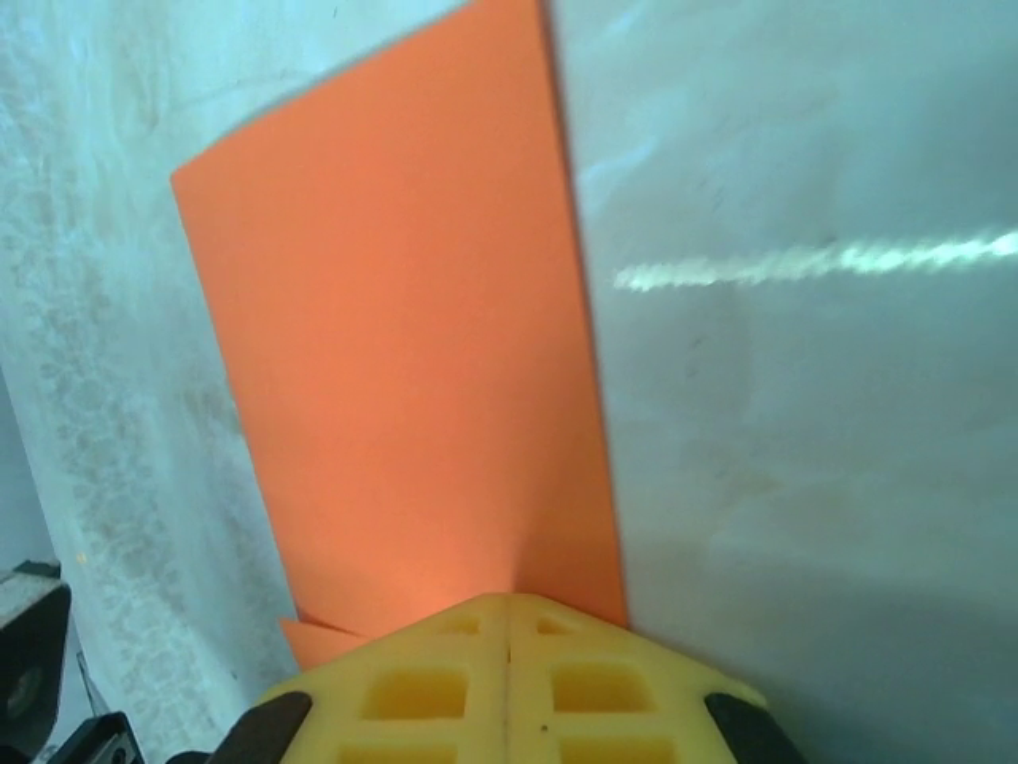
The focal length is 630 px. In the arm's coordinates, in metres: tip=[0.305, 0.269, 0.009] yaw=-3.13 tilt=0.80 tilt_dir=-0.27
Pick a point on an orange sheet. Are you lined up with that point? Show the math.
Orange sheet: pixel (384, 231)
Spot straight below the gripper: (523, 619)
Error right in the image ≈ -0.026 m
Error up in the image ≈ 0.057 m
Image right, in the arm's axes = (cos(yaw), sin(yaw)) = (cos(-3.13), sin(-3.13)) = (-1.000, -0.012)
Image up, in the arm's axes = (-sin(yaw), cos(yaw)) = (0.012, -1.000)
Move = error right × image right + error up × image up = -0.026 × (-1.000, -0.012) + 0.057 × (0.012, -1.000) = (0.027, -0.057) m
New position = tip + move = (0.305, 0.269) + (0.027, -0.057) = (0.332, 0.212) m
Distance to move = √(0.027² + (-0.057)²) = 0.063 m
Lined up (within 0.02 m)? 0.063 ≥ 0.02, so no
